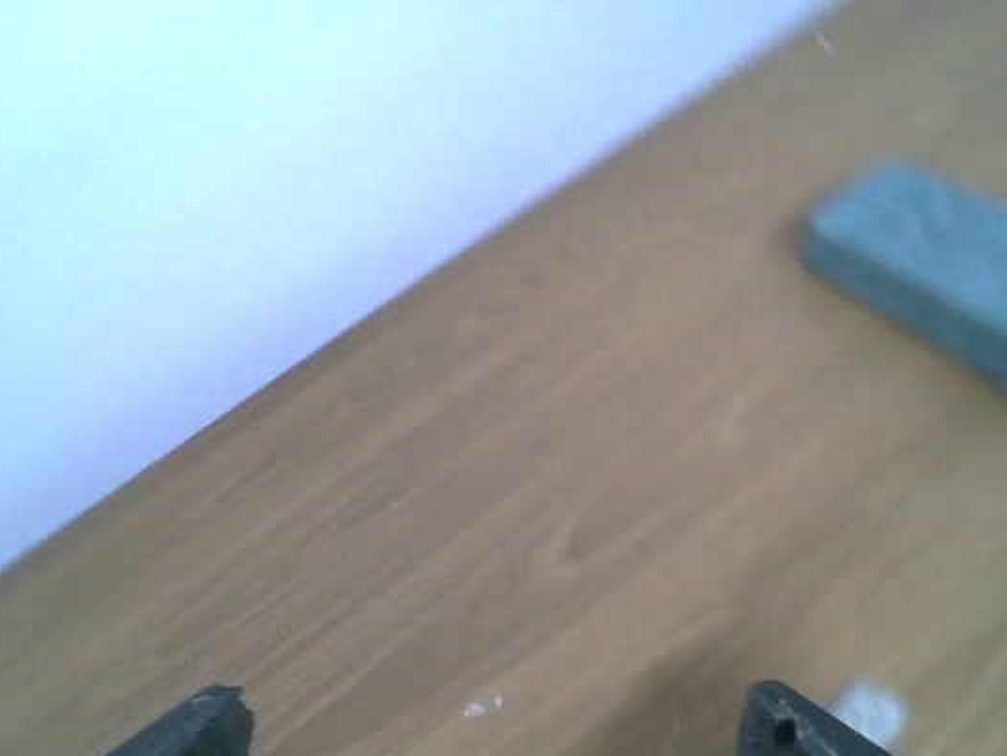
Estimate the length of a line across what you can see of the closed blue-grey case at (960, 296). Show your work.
Actual size ~ 7.8 cm
Edges: (936, 346), (1006, 206)
Apparent size = sqrt((1006 - 936)**2 + (346 - 206)**2) = 157 px
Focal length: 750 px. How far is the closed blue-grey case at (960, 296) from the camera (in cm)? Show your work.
Distance = focal length * actual size / apparent size = 750 * 7.8 / 157 = 37.3 cm
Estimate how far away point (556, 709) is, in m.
0.327
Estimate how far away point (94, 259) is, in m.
0.382
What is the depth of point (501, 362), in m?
0.443
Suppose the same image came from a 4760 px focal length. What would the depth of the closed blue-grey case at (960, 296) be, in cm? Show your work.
Distance = focal length * actual size / apparent size = 4760 * 7.8 / 157 = 236.5 cm
